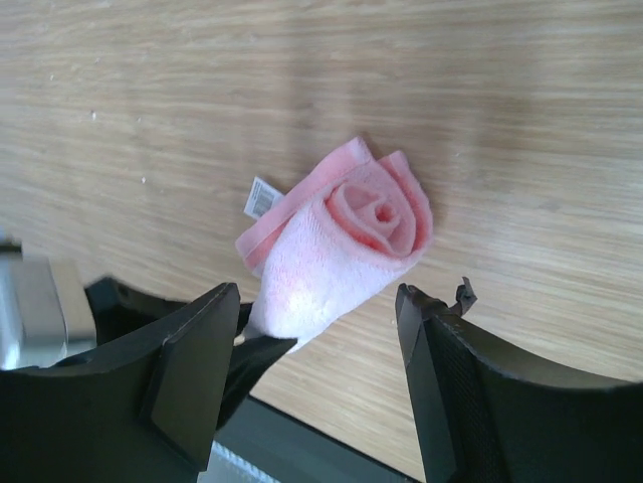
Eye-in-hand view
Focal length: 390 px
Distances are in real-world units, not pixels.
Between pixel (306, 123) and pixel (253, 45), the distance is 58 millimetres.
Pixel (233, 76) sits 258 millimetres from the camera.
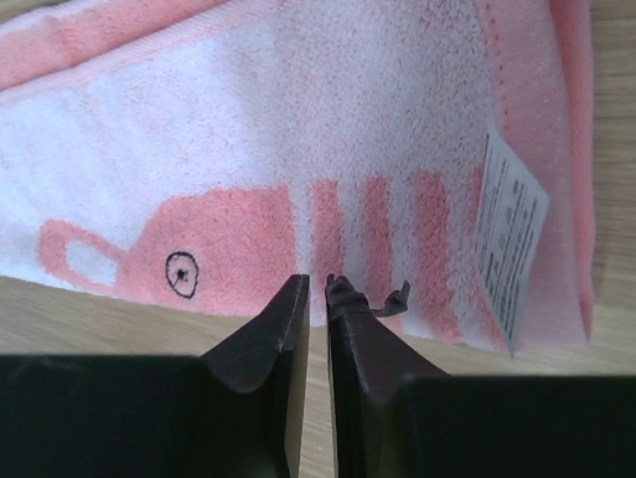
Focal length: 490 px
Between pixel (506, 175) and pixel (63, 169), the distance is 195 millimetres.
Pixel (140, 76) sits 173 millimetres from the camera.
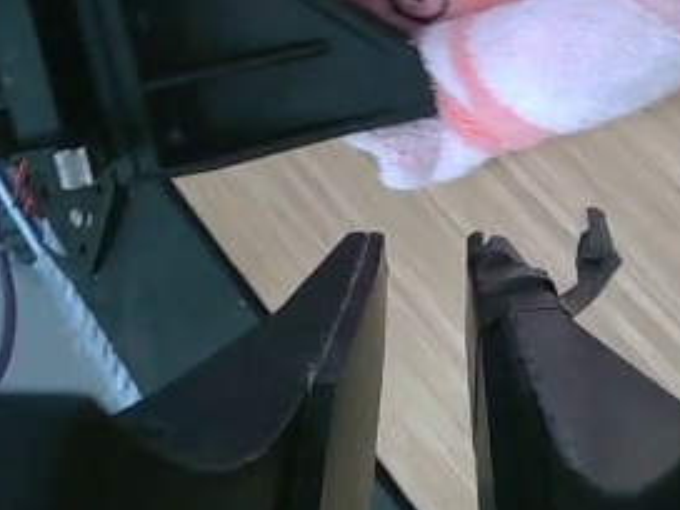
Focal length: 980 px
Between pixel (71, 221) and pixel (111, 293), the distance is 40 millimetres.
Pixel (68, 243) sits 491 millimetres from the camera.
